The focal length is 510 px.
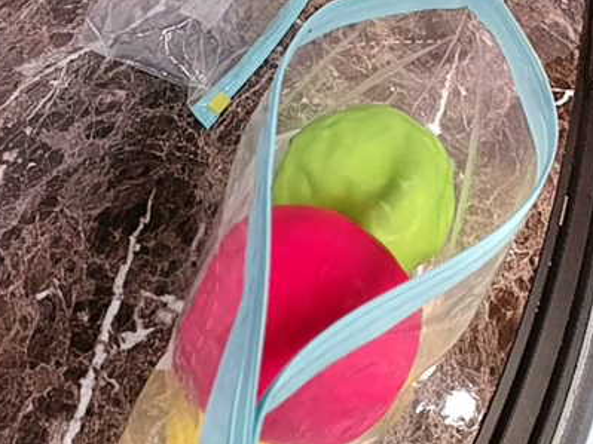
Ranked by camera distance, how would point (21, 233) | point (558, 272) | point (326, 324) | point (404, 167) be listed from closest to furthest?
point (326, 324) → point (404, 167) → point (21, 233) → point (558, 272)

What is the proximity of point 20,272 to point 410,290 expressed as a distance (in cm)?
22.3

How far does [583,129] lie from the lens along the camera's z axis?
0.404 meters

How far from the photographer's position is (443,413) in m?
0.279

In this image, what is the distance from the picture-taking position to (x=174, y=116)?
31.0 cm

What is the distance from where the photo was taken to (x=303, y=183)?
186mm

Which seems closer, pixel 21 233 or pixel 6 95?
pixel 21 233

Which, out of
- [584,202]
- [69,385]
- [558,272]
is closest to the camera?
[69,385]

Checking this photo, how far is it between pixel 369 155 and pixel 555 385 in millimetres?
231

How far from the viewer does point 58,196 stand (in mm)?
272

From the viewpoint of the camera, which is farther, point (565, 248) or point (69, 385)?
point (565, 248)

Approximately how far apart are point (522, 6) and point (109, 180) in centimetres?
42.7

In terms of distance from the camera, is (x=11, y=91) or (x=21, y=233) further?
(x=11, y=91)

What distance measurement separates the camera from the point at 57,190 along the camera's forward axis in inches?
10.75

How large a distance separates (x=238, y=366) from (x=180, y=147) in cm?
22.7

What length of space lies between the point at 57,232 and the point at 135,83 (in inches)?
4.42

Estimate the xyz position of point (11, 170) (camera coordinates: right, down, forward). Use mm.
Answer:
(-170, -32, 270)

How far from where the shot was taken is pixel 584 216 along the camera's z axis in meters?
0.365

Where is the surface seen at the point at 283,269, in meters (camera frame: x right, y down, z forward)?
(-0.004, 0.013, 0.145)

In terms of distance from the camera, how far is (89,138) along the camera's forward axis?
290 millimetres

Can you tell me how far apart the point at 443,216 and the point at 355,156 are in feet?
0.139

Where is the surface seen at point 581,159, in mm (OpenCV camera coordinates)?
(244, -52, 388)

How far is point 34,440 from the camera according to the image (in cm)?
22.0
